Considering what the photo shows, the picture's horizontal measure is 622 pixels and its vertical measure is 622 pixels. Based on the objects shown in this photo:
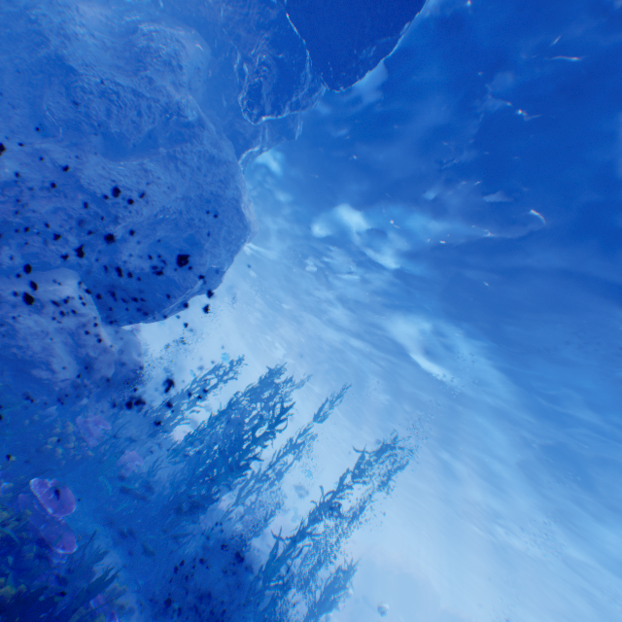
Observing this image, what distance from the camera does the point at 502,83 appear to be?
705cm

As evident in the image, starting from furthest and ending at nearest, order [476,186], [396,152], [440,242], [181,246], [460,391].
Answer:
[460,391], [181,246], [440,242], [396,152], [476,186]

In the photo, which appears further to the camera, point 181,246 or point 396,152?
point 181,246

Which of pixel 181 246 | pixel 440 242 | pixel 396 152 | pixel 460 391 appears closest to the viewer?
pixel 396 152

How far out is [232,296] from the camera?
34.6 m

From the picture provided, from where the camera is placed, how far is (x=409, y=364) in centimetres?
1691

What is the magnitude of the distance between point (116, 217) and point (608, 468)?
61.3ft

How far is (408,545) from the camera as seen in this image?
47.7m

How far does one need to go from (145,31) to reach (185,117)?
2.51 meters

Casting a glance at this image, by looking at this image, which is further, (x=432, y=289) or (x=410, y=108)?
(x=432, y=289)

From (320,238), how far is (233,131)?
644 cm

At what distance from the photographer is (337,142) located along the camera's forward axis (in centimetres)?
1140

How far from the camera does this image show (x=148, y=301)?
1217 cm

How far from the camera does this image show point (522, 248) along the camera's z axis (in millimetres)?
8930

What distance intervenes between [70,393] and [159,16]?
1151 centimetres

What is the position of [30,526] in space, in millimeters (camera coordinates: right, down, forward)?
(-5307, 4075, 5887)

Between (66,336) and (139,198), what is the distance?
4307 mm

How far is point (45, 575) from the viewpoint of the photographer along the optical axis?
573 cm

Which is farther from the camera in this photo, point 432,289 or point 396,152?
point 432,289

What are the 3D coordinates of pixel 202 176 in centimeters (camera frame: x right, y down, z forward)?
(-368, -457, 1057)

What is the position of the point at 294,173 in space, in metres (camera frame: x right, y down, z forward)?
(-0.73, -6.28, 14.20)

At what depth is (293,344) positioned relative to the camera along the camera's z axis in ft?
96.4

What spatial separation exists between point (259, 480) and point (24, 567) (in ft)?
24.3
